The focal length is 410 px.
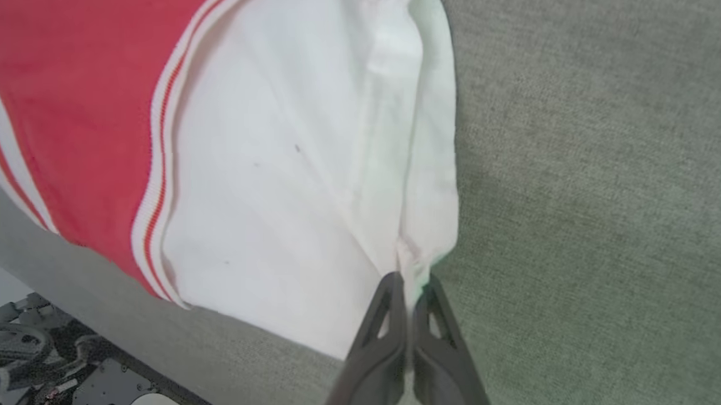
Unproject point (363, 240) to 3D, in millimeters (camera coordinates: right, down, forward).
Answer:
(1, 13, 137)

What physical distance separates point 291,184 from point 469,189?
6.2cm

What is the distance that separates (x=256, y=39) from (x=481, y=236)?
0.346 feet

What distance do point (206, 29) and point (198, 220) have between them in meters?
0.07

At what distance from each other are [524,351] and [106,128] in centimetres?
18.3

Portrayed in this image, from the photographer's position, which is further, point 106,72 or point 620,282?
point 106,72

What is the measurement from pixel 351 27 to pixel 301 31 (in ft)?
0.06

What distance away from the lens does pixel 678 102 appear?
0.12 meters

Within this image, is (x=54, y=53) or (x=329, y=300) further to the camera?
(x=54, y=53)

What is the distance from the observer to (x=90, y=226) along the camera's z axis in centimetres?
18.3

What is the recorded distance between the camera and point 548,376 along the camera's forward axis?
13.1 centimetres

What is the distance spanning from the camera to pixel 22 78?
19.5 centimetres

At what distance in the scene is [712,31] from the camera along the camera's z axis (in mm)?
115

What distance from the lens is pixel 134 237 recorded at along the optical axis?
0.569 feet

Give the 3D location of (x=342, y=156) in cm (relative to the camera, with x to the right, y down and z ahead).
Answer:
(-0.6, -1.5, 13.9)

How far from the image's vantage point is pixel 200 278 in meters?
0.17

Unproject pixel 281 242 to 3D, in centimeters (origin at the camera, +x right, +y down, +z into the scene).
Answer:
(-2.8, 1.5, 15.3)

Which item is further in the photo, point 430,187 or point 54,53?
point 54,53

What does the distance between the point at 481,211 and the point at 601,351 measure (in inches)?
2.34

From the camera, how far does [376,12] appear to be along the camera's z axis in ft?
0.47

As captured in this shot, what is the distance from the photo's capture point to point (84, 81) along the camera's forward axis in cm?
18.4
